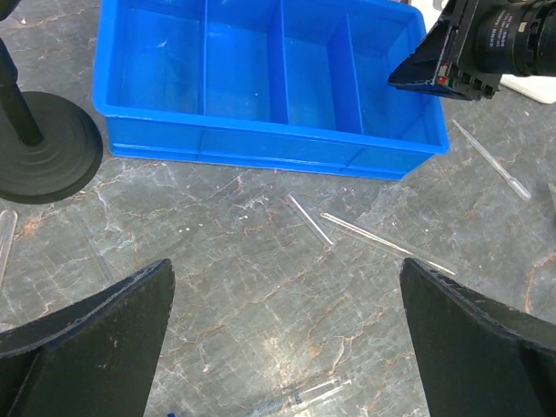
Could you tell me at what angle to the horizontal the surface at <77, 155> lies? 7 degrees.
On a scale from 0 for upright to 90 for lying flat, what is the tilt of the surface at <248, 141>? 8 degrees.
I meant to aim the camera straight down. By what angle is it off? 26 degrees.
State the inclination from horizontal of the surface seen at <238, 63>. 1 degree.
